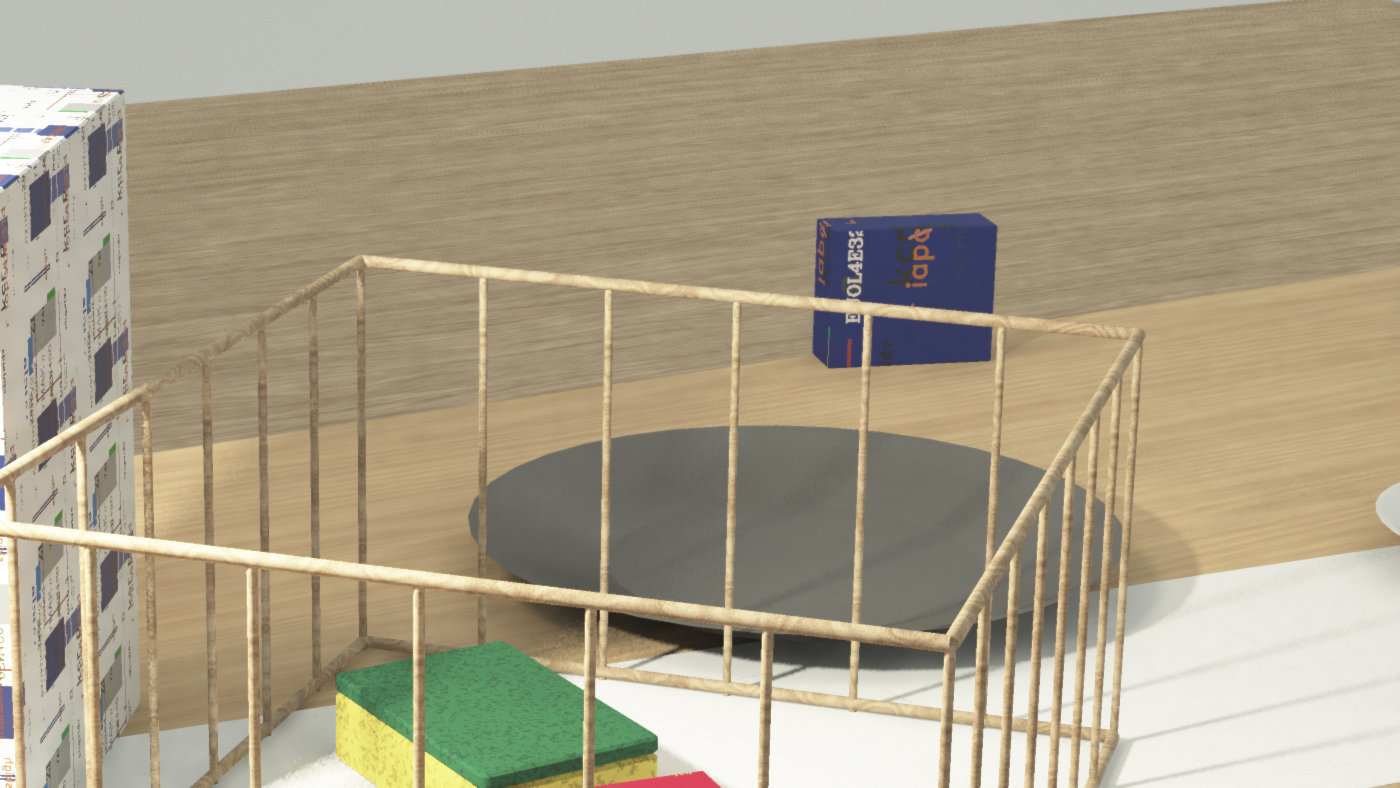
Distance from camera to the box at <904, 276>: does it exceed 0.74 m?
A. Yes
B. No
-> A
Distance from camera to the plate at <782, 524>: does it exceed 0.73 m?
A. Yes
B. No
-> A
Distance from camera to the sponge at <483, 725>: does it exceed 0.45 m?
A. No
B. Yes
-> B
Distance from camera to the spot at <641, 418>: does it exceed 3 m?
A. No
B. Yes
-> A
